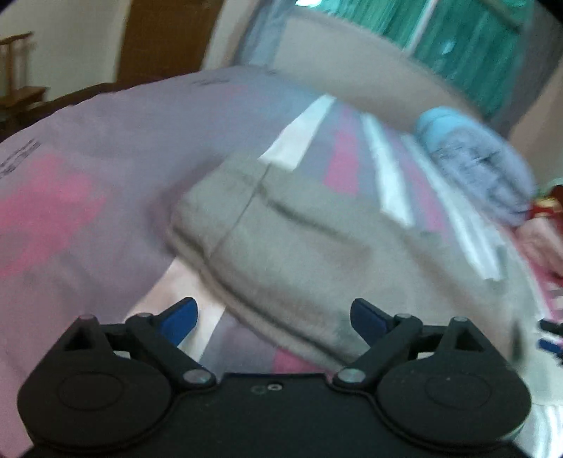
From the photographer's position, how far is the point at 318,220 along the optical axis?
0.243 m

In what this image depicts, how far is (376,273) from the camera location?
0.235m

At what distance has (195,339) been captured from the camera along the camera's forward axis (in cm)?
15.3

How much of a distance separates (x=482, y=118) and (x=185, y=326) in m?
2.129

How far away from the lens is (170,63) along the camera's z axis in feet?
4.683

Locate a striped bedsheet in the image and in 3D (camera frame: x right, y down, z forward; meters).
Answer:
(105,148), at (-0.202, -0.109, 0.246)

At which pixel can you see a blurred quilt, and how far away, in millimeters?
(475, 154), 725 millimeters

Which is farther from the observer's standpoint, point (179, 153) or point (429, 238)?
point (429, 238)

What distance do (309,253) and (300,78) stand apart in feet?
5.201

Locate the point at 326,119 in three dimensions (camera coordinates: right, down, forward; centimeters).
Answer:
(13.4, -33.6, 66.3)

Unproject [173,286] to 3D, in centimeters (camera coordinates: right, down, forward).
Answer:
(-7.3, 3.2, 17.3)

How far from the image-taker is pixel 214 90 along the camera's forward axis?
52.6 centimetres

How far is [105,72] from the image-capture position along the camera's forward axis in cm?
143.0

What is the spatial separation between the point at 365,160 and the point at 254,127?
0.241 metres

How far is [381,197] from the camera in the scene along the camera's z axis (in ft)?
1.340

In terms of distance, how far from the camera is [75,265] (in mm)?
148

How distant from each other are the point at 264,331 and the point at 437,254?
266 millimetres

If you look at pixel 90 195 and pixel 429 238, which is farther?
pixel 429 238

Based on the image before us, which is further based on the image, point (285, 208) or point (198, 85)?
point (198, 85)
